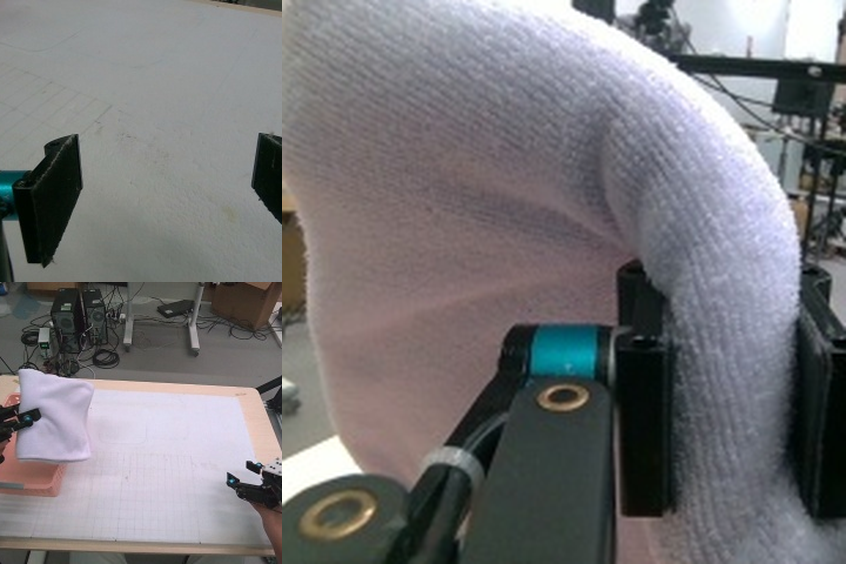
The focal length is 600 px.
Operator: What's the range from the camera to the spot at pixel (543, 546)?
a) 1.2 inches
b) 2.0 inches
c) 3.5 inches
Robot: b
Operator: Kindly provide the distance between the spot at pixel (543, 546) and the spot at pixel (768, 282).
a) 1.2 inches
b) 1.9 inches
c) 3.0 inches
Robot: b
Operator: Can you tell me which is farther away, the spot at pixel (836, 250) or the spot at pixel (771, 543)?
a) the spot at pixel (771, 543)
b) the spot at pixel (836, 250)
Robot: b
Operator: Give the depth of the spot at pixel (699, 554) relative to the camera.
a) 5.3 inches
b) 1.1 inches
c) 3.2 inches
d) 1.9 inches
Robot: c
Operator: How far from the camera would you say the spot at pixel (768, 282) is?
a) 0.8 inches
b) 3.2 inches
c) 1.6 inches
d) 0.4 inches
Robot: b
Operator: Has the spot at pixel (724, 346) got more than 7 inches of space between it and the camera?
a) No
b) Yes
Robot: a
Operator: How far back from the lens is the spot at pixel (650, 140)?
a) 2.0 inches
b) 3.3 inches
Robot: b
